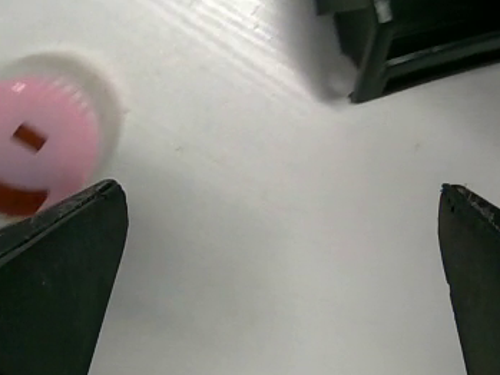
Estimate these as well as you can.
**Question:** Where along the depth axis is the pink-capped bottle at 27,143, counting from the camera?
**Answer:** approx. 187 mm

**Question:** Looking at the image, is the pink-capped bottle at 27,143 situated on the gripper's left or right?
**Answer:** left

